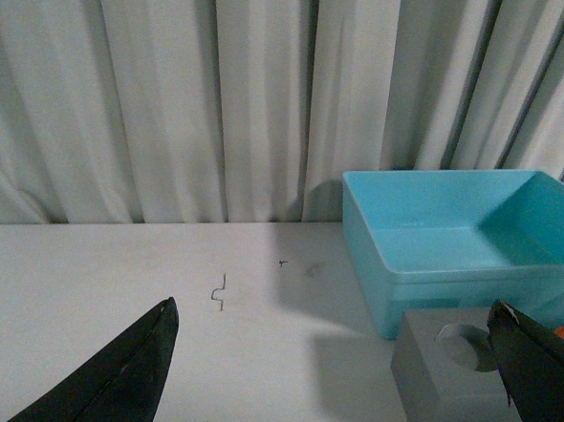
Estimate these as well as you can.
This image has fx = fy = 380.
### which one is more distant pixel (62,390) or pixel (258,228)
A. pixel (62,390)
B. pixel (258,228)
B

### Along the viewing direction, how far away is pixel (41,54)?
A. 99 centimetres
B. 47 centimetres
B

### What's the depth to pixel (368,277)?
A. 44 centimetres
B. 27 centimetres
A

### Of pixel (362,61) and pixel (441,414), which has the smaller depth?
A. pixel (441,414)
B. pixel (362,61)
A

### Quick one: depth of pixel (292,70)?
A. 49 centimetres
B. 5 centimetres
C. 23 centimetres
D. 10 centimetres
A

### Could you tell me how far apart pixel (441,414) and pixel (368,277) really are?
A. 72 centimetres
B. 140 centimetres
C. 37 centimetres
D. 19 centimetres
D

